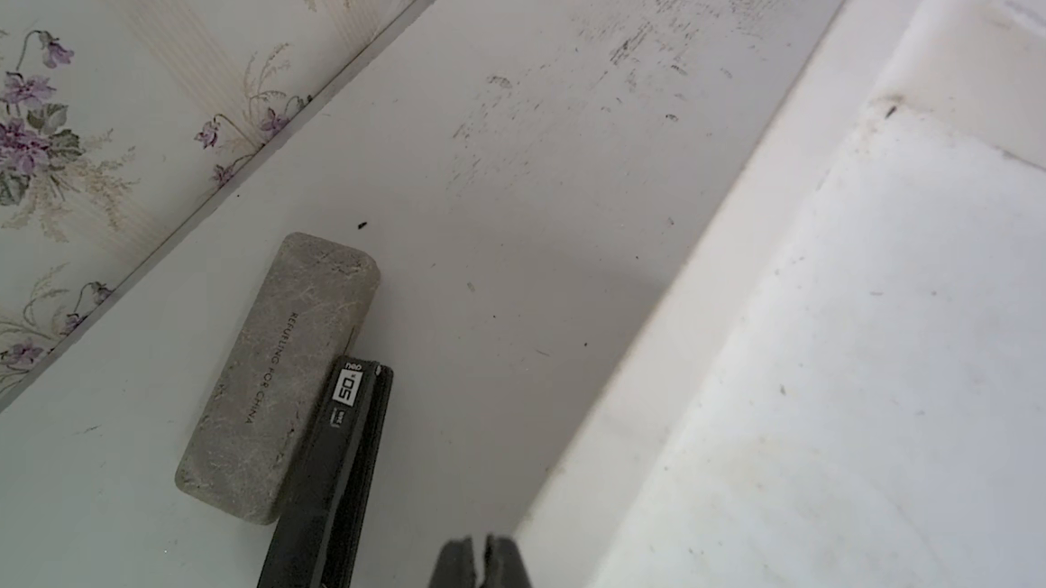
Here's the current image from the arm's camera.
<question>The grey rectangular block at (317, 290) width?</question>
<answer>That'd be about 0.064 meters.</answer>
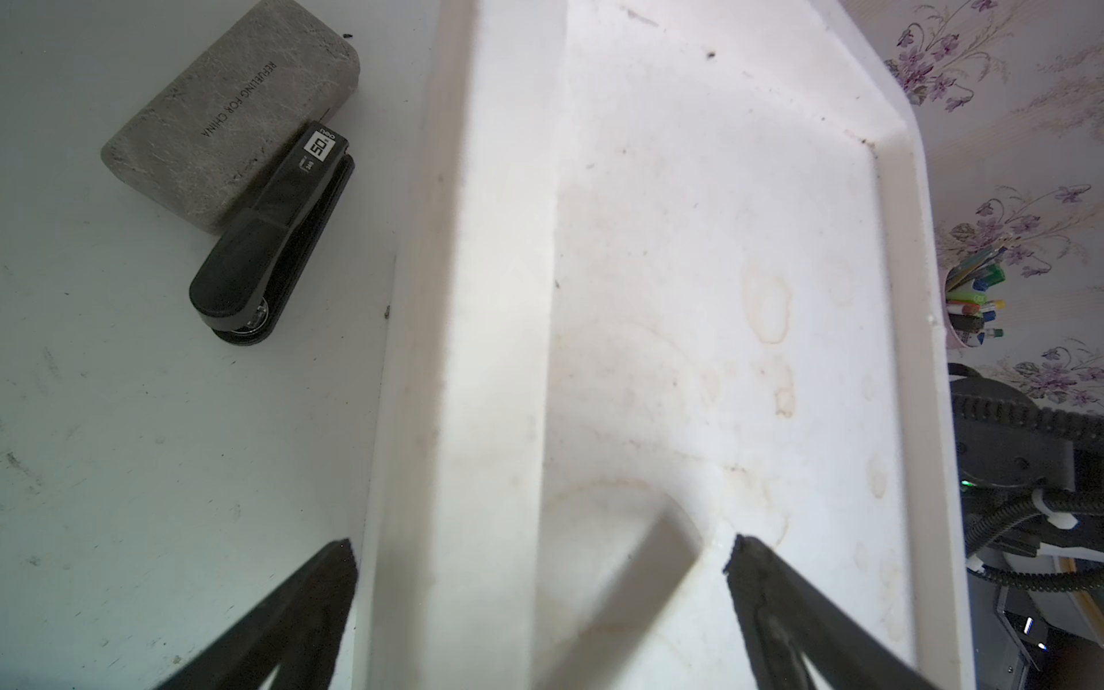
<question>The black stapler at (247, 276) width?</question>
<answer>That'd be about 0.052 meters.</answer>
